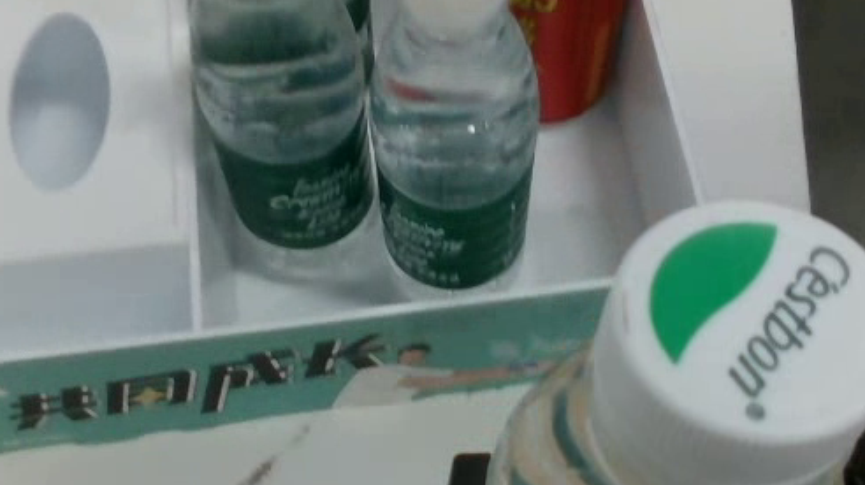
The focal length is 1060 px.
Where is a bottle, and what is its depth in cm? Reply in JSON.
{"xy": [456, 97], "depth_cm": 34.1}
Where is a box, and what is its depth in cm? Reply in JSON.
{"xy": [79, 308], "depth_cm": 41.7}
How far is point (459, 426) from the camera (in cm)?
45.3
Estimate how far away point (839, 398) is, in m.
0.120
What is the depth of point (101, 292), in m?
0.414
